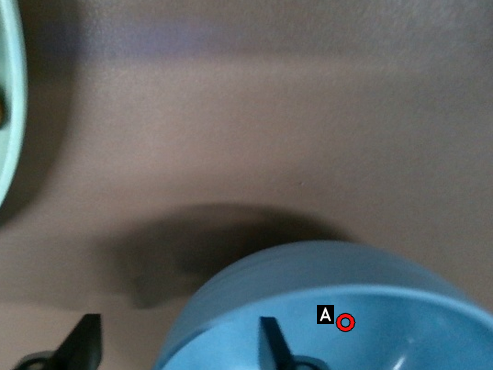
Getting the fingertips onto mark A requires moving 3 inches right, 0 inches up and 0 inches forward.
